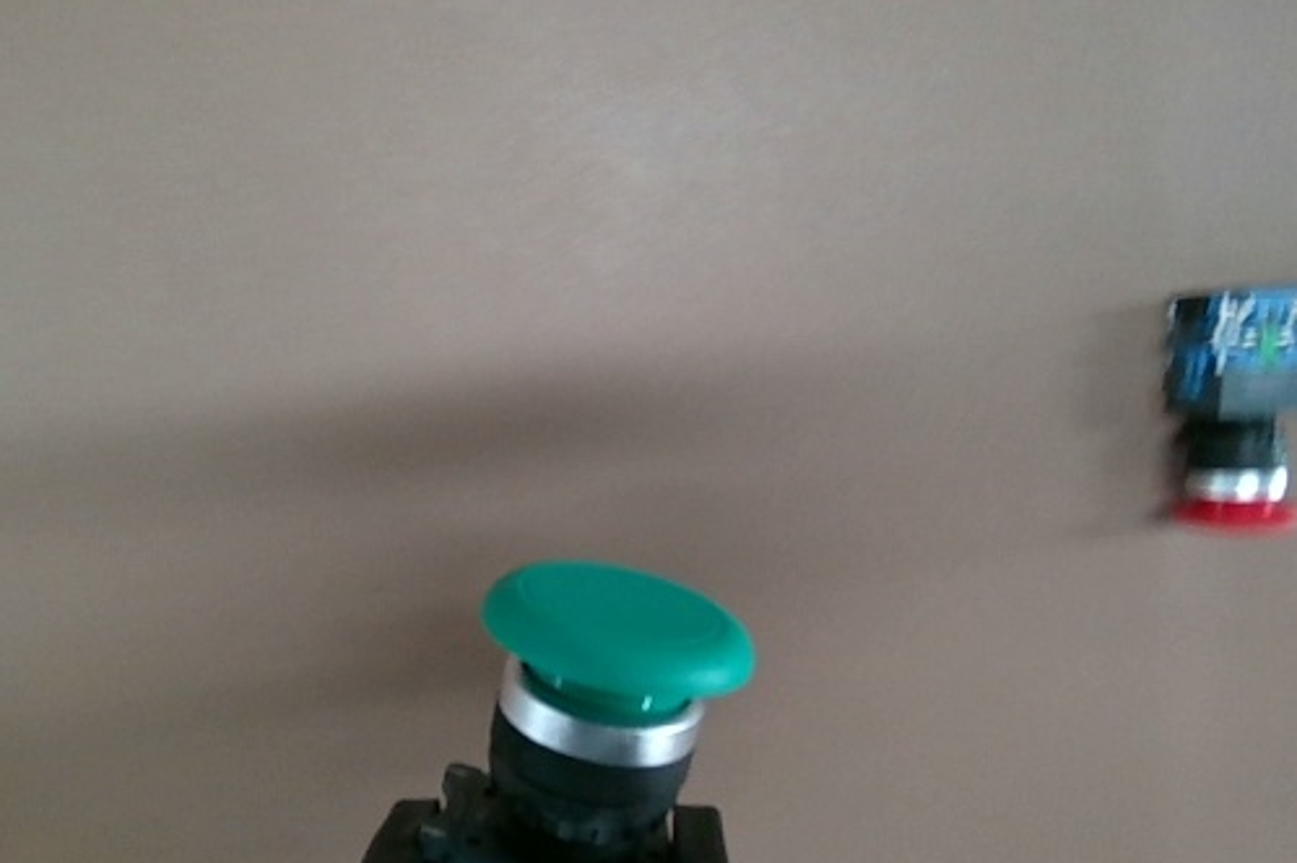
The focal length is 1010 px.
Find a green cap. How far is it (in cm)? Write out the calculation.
Location: (617, 645)
Endpoints: (485, 608), (745, 683)
Size in the image = sqrt((745 - 485)^2 + (683 - 608)^2) = 271 px
Real size: about 3.8 cm
Distance = focal length * real size / size in the image = 1010 * 3.8 / 271 = 14.2 cm
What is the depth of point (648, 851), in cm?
14.8
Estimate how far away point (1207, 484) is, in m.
0.329
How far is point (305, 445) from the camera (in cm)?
32.9
